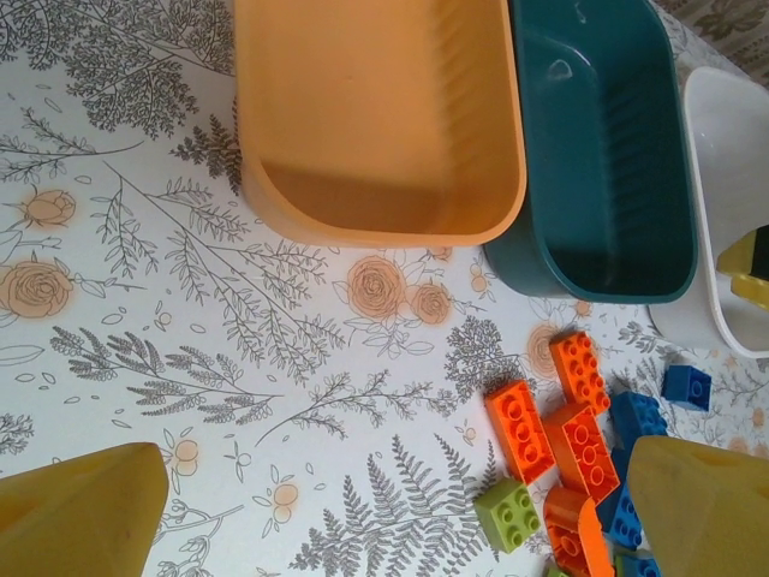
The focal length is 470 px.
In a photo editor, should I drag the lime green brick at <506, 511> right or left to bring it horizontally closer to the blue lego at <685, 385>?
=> Right
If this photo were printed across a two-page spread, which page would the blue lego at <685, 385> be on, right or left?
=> Right
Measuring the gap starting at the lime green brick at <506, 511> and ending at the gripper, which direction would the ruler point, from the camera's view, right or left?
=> Left
